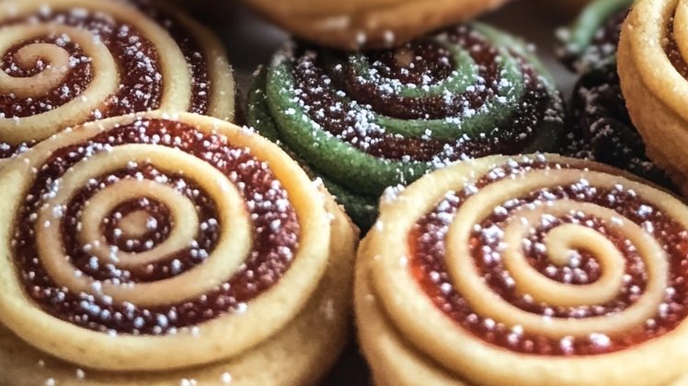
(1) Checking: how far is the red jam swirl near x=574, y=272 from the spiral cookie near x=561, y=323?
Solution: 1.2 centimetres
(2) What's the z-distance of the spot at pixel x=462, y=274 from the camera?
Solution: 31.8 centimetres
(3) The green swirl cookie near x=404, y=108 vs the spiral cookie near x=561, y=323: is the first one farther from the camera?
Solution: yes
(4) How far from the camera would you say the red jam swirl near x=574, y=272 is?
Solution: 32.0 centimetres
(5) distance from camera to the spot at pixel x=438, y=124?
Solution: 35.5 centimetres
